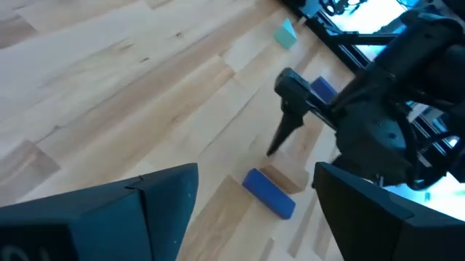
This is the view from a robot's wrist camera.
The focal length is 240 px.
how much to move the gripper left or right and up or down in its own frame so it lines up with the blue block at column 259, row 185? 0.020 meters right, then 0.110 meters down
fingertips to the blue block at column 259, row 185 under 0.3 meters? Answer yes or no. Yes
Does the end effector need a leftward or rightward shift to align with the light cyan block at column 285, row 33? Right
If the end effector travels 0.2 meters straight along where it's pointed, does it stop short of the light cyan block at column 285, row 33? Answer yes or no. Yes
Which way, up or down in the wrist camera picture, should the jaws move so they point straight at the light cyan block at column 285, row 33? Up
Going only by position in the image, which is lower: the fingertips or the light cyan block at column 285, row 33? The fingertips
